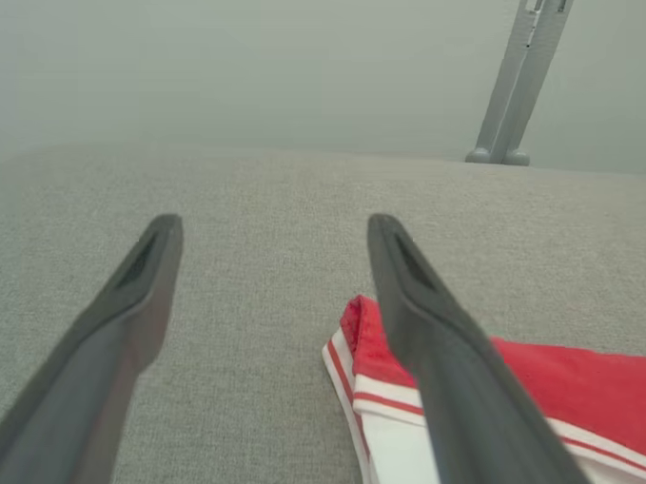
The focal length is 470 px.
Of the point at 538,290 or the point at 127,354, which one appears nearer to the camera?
the point at 127,354

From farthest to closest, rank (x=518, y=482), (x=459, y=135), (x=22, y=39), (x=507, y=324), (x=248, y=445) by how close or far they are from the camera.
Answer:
1. (x=459, y=135)
2. (x=22, y=39)
3. (x=507, y=324)
4. (x=248, y=445)
5. (x=518, y=482)

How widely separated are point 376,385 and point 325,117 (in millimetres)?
610

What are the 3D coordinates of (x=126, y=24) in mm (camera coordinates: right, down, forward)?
(-296, -331, 647)

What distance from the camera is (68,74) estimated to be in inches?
26.95

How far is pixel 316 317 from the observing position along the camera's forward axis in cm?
29.0

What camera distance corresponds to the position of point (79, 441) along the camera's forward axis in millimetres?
61

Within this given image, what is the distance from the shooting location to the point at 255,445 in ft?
0.747

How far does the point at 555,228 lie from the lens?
15.50 inches

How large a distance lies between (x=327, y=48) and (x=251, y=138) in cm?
19.5

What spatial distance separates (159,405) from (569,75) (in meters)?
0.782

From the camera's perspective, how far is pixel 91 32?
25.54 inches

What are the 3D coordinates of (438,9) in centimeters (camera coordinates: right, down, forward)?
(16.9, -34.2, 67.6)

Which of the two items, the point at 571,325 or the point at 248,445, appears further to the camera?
the point at 571,325

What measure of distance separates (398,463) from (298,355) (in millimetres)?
84

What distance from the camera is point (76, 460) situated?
0.060 metres

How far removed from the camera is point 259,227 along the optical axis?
0.353 meters

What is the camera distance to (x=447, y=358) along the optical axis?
76 millimetres

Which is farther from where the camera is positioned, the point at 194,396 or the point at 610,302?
the point at 610,302

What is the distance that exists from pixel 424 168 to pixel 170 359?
12.33 inches

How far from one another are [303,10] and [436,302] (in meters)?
0.677

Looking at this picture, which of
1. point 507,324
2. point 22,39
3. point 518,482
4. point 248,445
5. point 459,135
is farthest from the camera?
point 459,135

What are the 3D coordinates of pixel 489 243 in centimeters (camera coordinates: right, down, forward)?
(12.3, 0.0, 36.5)
